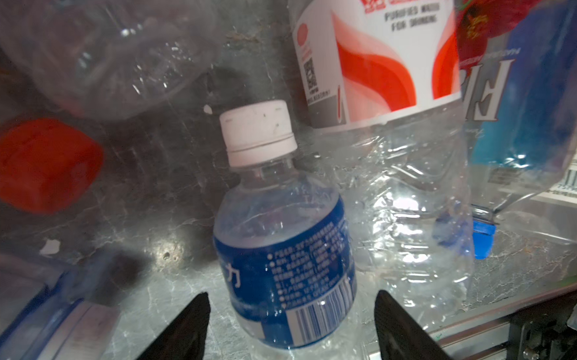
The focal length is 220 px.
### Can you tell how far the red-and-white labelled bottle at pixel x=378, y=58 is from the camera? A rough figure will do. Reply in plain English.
The scene depth at the red-and-white labelled bottle at pixel x=378, y=58 is 8cm.

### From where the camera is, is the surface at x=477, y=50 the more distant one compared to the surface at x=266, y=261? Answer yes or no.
Yes

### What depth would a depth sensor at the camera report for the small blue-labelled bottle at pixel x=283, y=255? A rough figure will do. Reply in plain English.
Looking through the camera, the small blue-labelled bottle at pixel x=283, y=255 is about 8cm away.

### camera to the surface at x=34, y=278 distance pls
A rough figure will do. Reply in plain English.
The camera's distance to the surface at x=34, y=278 comes out to 9cm.

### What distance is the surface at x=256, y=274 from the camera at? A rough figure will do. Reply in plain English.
In camera coordinates, the surface at x=256, y=274 has a depth of 8cm.

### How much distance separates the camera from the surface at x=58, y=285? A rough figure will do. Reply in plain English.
From where the picture was taken, the surface at x=58, y=285 is about 10cm away.

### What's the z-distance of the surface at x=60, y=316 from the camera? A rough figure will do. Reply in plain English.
The distance between the lens and the surface at x=60, y=316 is 9cm.

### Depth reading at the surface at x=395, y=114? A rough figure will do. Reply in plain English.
The range from the camera to the surface at x=395, y=114 is 8cm.

